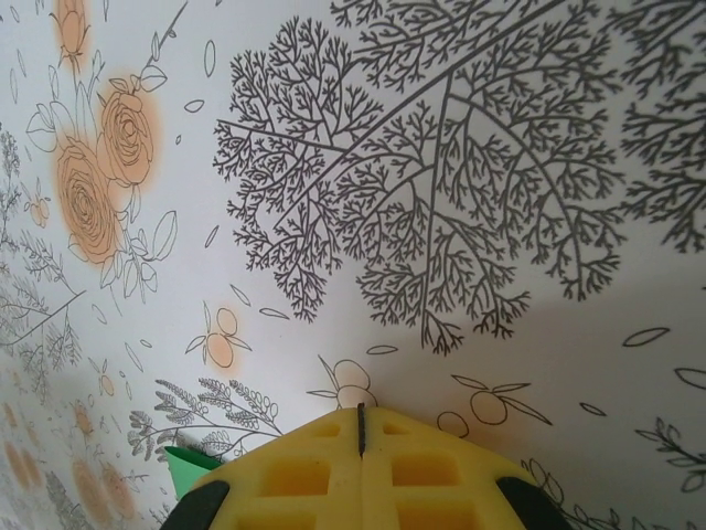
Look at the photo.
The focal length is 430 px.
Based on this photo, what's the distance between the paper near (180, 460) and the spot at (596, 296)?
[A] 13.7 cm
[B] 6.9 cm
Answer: [A] 13.7 cm
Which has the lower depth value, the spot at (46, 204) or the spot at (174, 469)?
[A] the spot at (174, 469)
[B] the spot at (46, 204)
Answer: [A] the spot at (174, 469)
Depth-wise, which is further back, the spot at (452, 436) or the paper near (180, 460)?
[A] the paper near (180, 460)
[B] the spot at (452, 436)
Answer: [A] the paper near (180, 460)
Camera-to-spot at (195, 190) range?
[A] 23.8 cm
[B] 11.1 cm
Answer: [B] 11.1 cm
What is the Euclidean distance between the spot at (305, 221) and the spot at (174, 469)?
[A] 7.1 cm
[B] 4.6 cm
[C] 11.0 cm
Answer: [C] 11.0 cm
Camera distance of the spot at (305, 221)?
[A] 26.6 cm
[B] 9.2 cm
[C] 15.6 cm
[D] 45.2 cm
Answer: [B] 9.2 cm
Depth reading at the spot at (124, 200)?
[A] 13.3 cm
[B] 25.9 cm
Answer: [A] 13.3 cm
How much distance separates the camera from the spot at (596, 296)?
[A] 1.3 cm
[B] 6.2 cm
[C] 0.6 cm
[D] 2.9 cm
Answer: [B] 6.2 cm
